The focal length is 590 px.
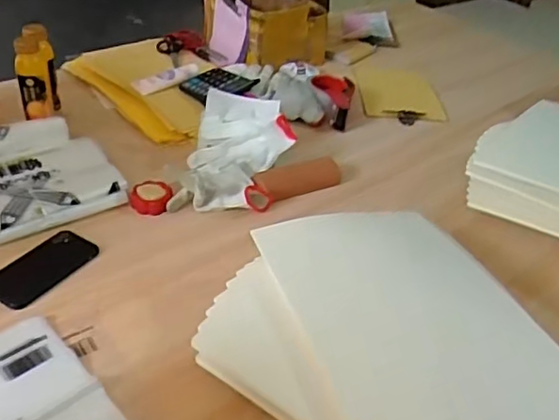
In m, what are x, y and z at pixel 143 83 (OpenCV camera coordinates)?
(-0.273, -0.254, 1.178)

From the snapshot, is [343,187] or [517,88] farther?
[517,88]

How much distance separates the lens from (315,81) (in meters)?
1.225

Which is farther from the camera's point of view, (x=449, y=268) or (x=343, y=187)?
(x=343, y=187)

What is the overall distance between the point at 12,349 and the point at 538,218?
0.744 meters

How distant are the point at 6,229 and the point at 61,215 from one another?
76 millimetres

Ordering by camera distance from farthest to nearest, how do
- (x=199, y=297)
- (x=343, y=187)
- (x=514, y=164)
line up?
(x=343, y=187), (x=514, y=164), (x=199, y=297)

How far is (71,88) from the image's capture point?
1.205 metres

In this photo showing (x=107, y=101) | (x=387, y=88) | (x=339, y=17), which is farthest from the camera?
(x=339, y=17)

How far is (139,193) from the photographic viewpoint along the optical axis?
0.918 m

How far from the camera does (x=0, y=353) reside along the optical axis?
0.687m

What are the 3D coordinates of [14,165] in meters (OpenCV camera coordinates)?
(-0.417, -0.070, 0.924)

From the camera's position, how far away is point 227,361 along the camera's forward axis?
2.111 ft

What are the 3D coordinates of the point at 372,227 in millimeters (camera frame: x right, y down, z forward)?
(116, 22, 736)

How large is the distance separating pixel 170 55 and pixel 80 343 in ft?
2.535

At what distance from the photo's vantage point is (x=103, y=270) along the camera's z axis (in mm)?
815

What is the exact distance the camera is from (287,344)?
24.60 inches

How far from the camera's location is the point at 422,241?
0.729m

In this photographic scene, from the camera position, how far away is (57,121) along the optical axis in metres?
1.007

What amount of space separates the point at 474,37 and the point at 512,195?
116.4 centimetres

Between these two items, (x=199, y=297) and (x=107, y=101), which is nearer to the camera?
(x=199, y=297)

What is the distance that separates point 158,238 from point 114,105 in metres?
0.397

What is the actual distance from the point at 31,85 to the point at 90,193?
0.259 metres
